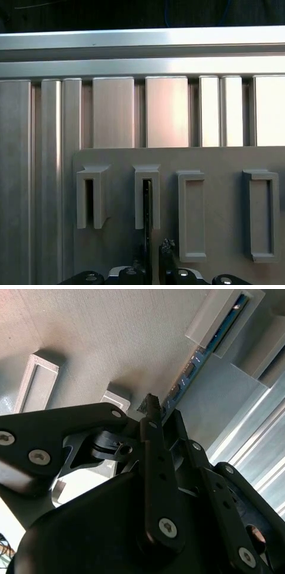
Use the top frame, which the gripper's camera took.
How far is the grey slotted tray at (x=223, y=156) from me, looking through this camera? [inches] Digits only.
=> 7
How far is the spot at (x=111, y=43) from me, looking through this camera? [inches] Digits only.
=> 7
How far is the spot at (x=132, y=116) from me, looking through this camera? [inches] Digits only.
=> 7
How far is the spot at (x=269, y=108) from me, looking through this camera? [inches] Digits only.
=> 7
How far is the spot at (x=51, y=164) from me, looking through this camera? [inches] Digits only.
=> 7
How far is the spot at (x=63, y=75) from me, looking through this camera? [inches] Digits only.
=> 7
